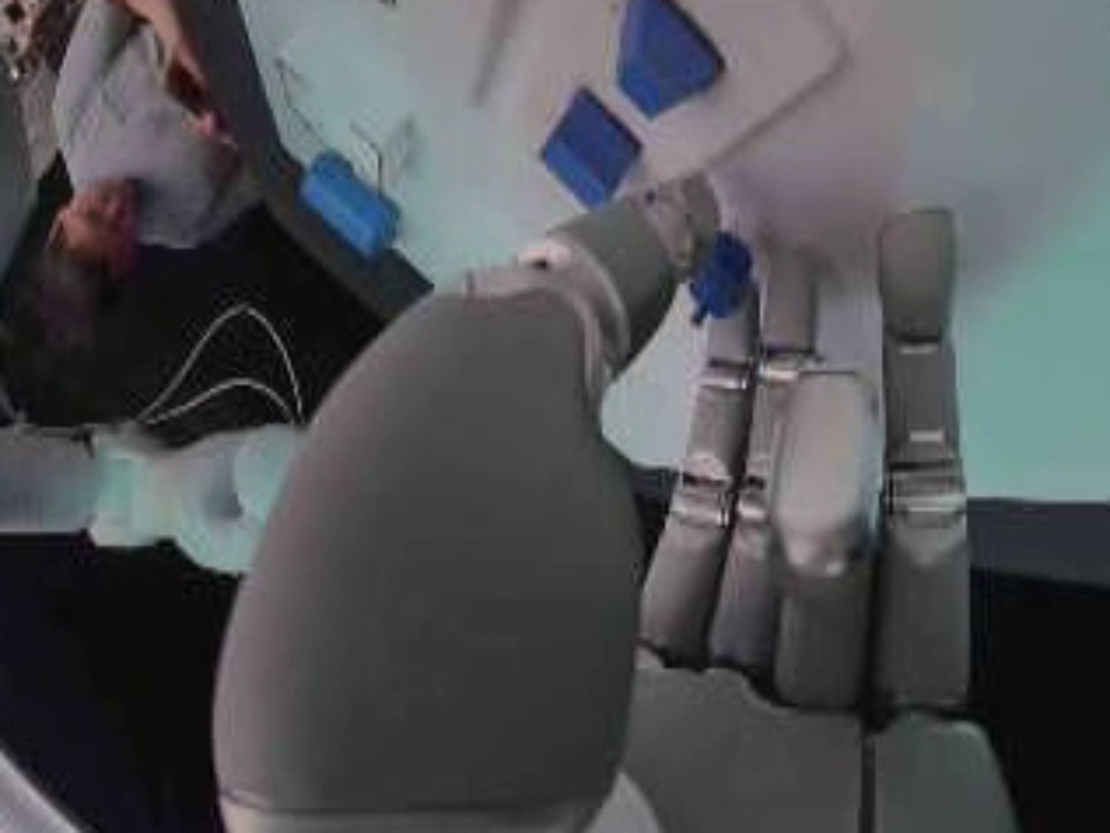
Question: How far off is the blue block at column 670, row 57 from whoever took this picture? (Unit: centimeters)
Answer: 8.6 cm

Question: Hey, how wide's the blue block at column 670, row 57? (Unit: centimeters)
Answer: 1.9 cm

